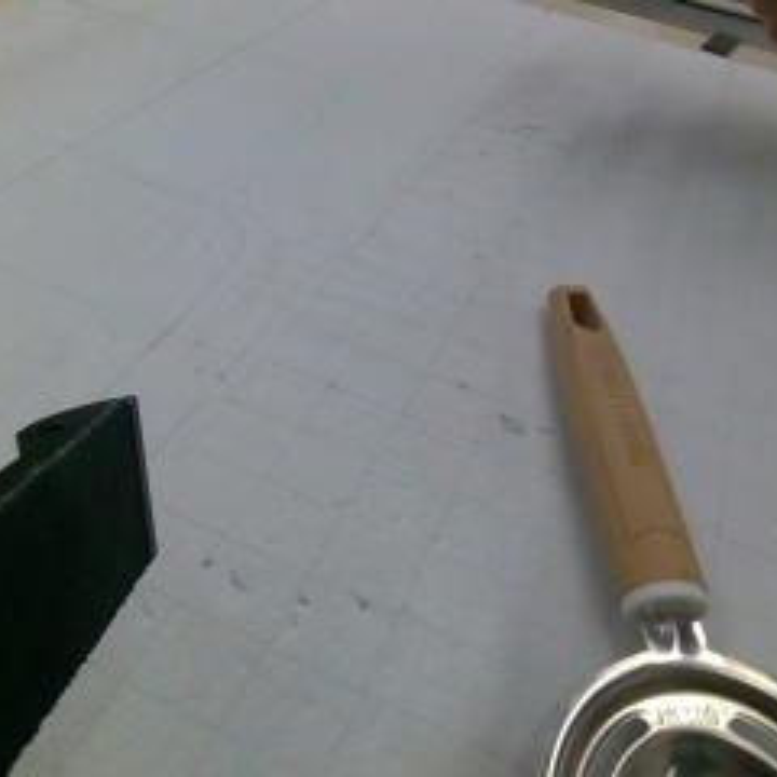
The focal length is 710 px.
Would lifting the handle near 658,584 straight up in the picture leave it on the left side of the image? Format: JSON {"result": "no"}
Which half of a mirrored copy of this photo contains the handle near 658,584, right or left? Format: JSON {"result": "left"}
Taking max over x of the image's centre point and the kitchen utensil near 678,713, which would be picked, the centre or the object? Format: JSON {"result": "the object"}
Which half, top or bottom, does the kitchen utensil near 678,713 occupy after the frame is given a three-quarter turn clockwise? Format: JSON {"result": "top"}
